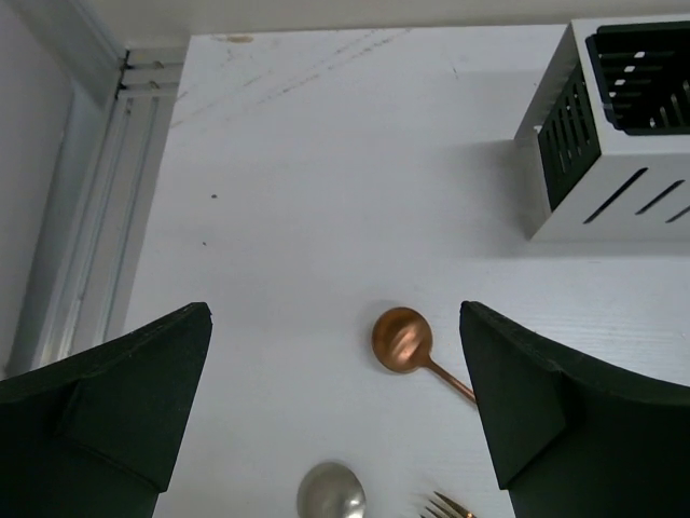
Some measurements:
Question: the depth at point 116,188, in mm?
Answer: 428 mm

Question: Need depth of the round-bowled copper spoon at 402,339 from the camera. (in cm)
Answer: 32.2 cm

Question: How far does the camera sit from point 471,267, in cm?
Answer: 35.6 cm

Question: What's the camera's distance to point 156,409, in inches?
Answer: 4.3 in

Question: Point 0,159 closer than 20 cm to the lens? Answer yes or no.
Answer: no

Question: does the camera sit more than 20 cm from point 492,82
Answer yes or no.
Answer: yes

